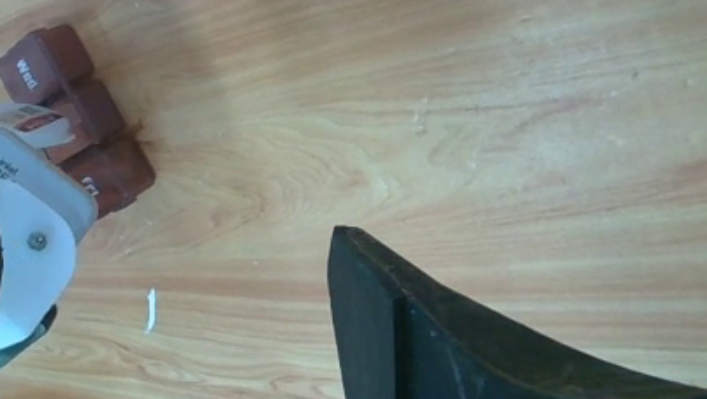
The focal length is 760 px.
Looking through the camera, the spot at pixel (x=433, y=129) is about 10 in away.
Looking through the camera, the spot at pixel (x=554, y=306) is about 11 in away.
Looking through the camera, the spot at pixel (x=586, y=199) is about 10 in away.
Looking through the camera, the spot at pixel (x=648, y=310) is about 10 in away.
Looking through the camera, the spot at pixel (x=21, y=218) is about 8 in away.
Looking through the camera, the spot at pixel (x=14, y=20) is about 13 in away.
